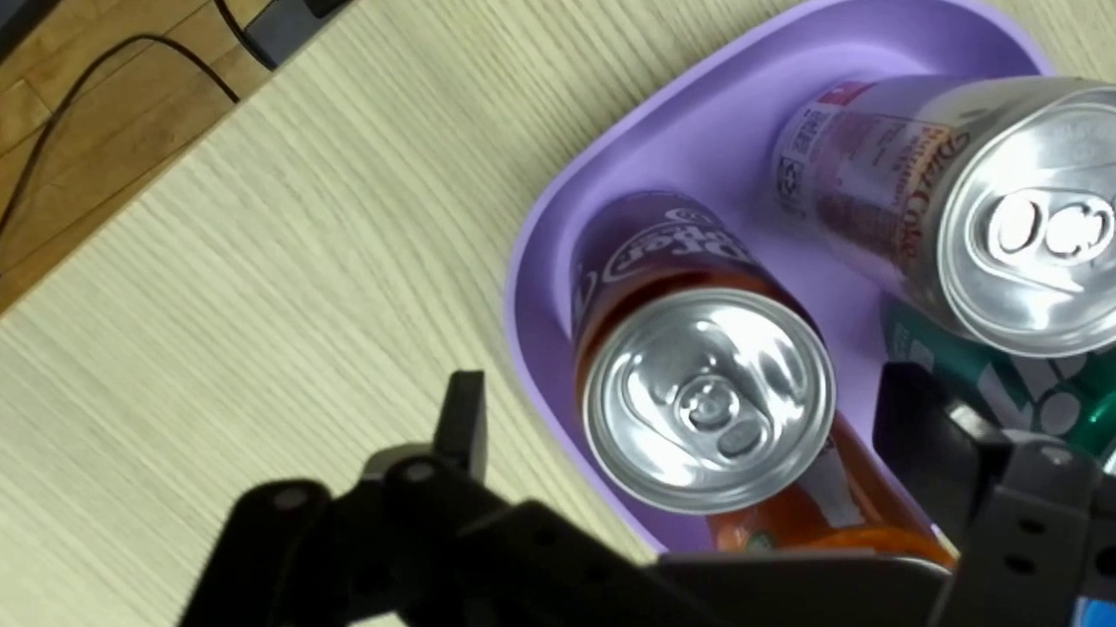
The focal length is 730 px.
To get to the spot where the bright silver lid at 709,392 is, the can at 979,188 should go, by the camera's axes, 0.052 m left, 0.041 m down and 0.006 m forward.
the purple tray at 881,29 is the destination; in depth from the camera, the can at 979,188 goes farther
In this photo, the way the bright silver lid at 709,392 must go, left or right, to reach the purple tray at 881,29 is right.
